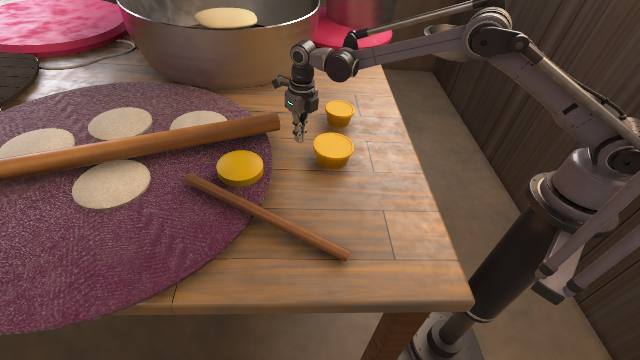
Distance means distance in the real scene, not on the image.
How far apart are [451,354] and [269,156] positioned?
943 mm

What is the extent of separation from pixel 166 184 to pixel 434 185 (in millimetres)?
1617

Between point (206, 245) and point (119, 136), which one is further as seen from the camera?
point (119, 136)

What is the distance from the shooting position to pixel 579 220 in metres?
0.63

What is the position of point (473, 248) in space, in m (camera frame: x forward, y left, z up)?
(1.683, -0.790, -0.353)

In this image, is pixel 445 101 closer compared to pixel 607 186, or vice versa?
pixel 607 186

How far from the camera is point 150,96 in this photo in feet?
3.47

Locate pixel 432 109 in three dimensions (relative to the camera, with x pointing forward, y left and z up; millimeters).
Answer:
(2648, -911, 571)

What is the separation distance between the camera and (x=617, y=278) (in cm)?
132.6

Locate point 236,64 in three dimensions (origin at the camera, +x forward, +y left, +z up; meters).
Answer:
(1.073, 0.274, 0.379)

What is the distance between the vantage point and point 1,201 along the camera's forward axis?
714 millimetres

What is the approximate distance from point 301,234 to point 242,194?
0.615 ft

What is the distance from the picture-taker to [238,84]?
1151 millimetres

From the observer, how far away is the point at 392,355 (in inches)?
37.68

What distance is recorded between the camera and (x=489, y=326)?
4.575 feet

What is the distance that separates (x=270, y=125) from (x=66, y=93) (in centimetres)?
67.9

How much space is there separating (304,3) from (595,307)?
1829 millimetres

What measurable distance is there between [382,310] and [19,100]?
4.030 ft

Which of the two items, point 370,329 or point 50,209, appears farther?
point 370,329

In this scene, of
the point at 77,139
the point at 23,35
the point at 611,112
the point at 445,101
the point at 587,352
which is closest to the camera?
the point at 611,112

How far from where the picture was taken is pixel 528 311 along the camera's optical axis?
1.46 meters

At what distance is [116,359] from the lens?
119.1cm

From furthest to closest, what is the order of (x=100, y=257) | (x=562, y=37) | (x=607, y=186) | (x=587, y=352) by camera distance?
(x=562, y=37), (x=587, y=352), (x=100, y=257), (x=607, y=186)
